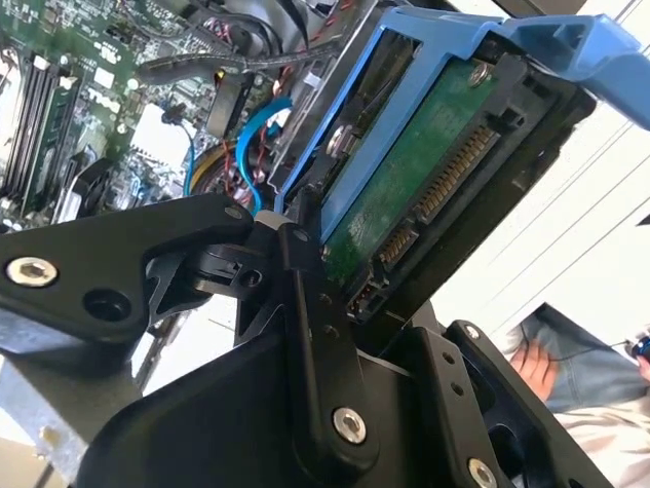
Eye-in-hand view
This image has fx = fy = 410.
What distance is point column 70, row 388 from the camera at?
Approximately 0.063m
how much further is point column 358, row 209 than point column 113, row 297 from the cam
Approximately 0.058m
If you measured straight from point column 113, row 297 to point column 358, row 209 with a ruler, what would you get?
Approximately 0.077m
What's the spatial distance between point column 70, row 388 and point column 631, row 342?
Approximately 0.802m
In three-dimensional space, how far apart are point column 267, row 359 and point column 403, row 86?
Approximately 0.091m
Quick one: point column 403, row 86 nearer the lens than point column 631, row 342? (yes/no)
Yes
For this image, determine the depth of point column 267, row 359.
Approximately 0.079m
